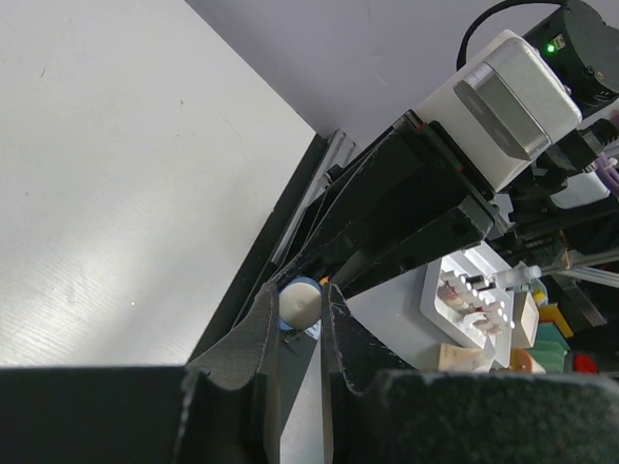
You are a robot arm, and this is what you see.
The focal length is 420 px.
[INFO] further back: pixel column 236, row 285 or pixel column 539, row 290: pixel column 539, row 290
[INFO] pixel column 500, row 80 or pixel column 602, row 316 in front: pixel column 500, row 80
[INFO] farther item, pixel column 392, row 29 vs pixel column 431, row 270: pixel column 431, row 270
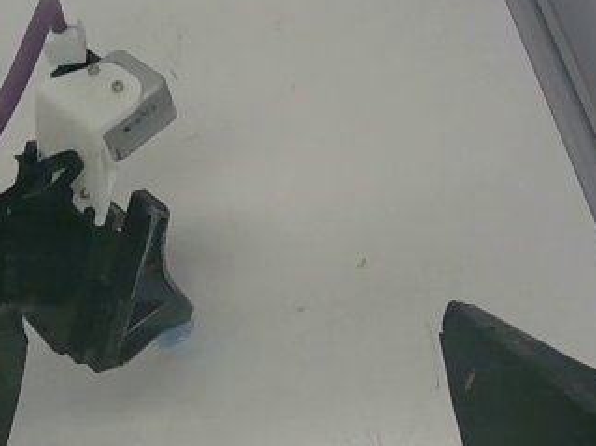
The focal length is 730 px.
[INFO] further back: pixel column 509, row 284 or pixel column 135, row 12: pixel column 135, row 12
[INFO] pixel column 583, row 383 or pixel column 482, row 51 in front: pixel column 583, row 383
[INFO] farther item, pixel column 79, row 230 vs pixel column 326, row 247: pixel column 326, row 247
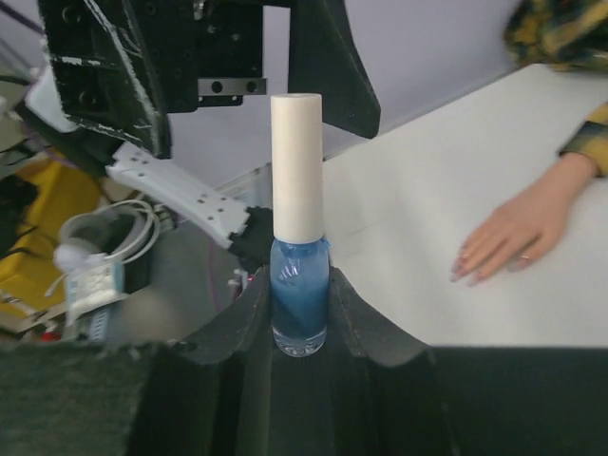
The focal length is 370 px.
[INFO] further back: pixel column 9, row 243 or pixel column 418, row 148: pixel column 9, row 243
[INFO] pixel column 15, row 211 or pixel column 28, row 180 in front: pixel column 15, row 211
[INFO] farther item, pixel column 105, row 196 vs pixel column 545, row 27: pixel column 105, row 196
